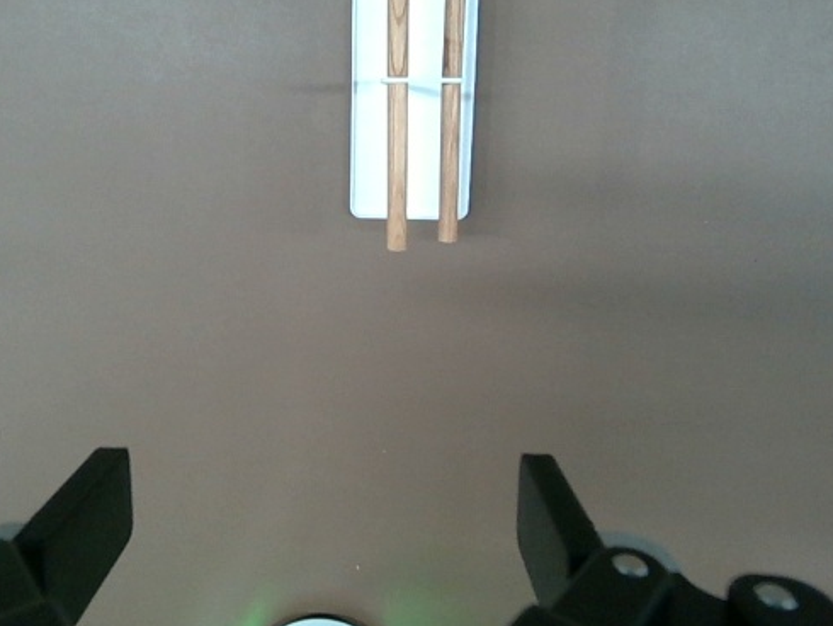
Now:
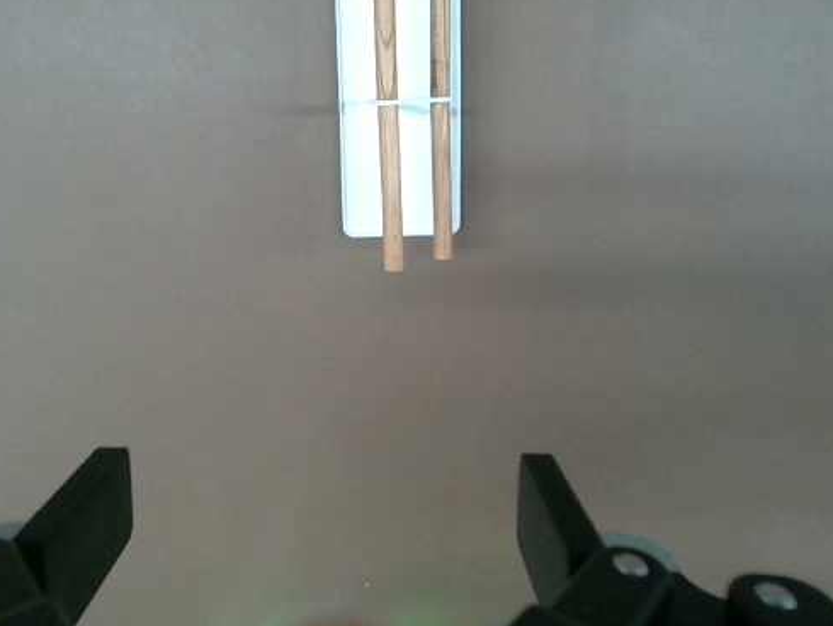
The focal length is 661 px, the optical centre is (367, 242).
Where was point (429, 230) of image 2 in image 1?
[435, 214]
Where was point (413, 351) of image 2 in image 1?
[415, 336]
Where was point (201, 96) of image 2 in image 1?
[214, 69]
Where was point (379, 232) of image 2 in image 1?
[385, 212]
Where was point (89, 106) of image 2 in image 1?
[103, 74]
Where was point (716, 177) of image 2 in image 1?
[733, 175]
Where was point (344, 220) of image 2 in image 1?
[351, 200]
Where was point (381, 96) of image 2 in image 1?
[391, 72]
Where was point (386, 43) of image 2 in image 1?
[399, 19]
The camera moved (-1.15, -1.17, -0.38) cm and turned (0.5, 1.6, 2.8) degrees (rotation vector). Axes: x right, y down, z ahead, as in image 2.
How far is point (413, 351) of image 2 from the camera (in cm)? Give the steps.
In image 1: (415, 336)
Lens distortion: small
Without the rotation = (415, 336) rotated by (-0.5, -1.6, -2.8) degrees = (401, 340)
Shift in x = 401 - 413 = -12 px
Pixels from centre = 401 - 367 = 34 px
Depth = (focal length * move right - pixels from centre * move ahead) / shift = (661 * (-1.15) - 34 * (-0.38)) / (-12) = (-760.15 - (-12.92)) / (-12) = -747.23 / (-12) = 62.3 cm
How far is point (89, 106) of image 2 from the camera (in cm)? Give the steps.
In image 1: (103, 74)
Lens distortion: small
Without the rotation = (103, 74) rotated by (-0.5, -1.6, -2.8) degrees = (74, 92)
Shift in x = 74 - 89 = -15 px
Pixels from centre = 74 - 367 = -293 px
Depth = (focal length * move right - pixels from centre * move ahead) / shift = (661 * (-1.15) - (-293) * (-0.38)) / (-15) = (-760.15 - 111.34) / (-15) = -871.49 / (-15) = 58.1 cm
